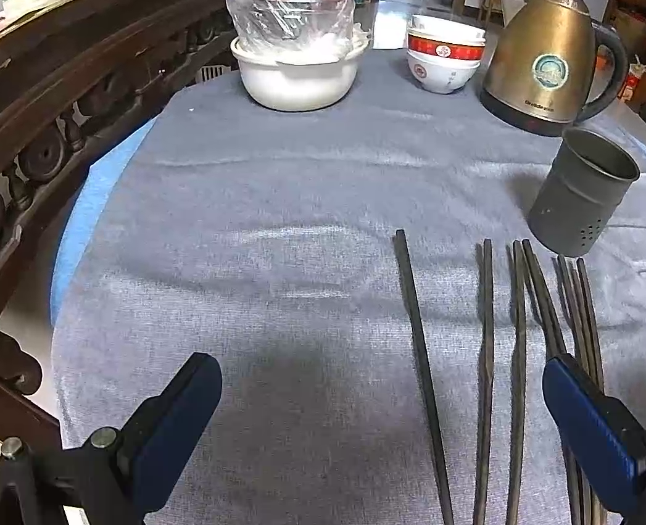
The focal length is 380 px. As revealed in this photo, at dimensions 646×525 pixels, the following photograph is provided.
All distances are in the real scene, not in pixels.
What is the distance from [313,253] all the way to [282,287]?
0.04 m

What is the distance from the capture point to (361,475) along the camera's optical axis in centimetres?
19.7

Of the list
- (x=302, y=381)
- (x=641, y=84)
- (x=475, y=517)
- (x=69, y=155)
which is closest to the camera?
(x=475, y=517)

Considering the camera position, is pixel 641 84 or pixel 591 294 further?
pixel 641 84

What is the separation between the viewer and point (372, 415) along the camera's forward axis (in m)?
0.22

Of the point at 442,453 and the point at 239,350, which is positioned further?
the point at 239,350

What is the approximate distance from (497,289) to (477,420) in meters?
0.11

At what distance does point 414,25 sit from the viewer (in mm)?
473

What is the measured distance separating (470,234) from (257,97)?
0.32 meters

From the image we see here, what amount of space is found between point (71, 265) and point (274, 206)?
0.20 m

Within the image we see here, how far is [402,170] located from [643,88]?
10.877 feet

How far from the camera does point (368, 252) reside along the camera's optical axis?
29.9 centimetres

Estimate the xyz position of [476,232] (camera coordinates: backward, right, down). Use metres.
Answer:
(-0.314, 0.135, -0.026)

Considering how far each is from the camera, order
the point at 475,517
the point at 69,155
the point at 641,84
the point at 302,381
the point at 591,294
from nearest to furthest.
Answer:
the point at 475,517 → the point at 302,381 → the point at 591,294 → the point at 69,155 → the point at 641,84

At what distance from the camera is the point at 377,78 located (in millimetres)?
532

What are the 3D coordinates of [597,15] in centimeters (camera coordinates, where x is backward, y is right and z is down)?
(-300.0, 327.1, -309.6)

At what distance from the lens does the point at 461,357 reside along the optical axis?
24.1 centimetres

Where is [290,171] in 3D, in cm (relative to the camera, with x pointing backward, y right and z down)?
(-36.5, -3.3, -8.8)

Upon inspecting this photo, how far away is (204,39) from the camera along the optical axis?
58.6 cm

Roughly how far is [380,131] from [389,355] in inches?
10.99

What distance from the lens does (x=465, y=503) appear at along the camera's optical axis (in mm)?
182

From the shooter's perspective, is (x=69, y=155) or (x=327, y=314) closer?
(x=327, y=314)

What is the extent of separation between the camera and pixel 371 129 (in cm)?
42.2
